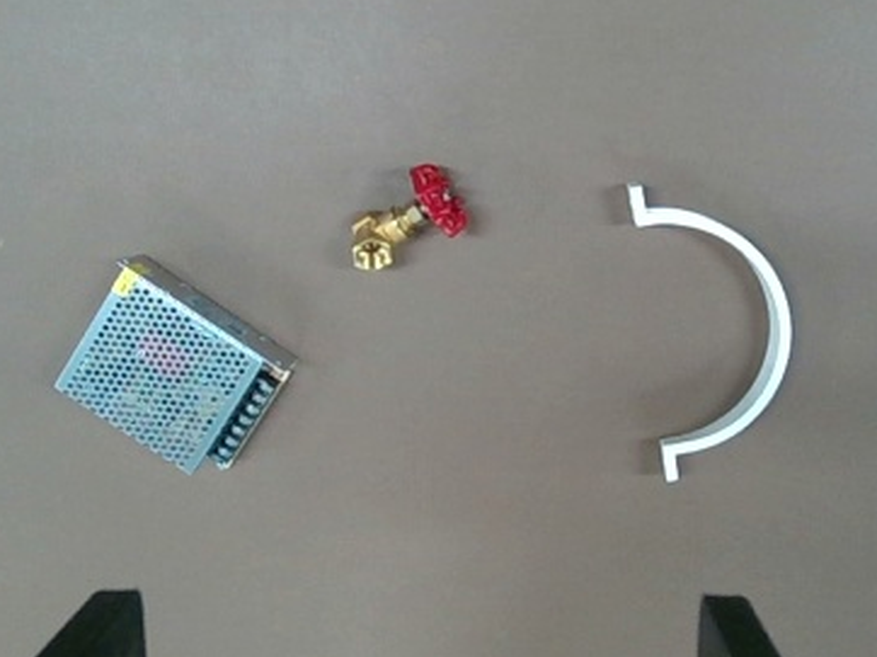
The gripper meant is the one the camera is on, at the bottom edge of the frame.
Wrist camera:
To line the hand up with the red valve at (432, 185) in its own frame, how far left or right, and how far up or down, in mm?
Move the gripper 20 millimetres left and 91 millimetres up.
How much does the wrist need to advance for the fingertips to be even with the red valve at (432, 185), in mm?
The red valve at (432, 185): 428 millimetres.
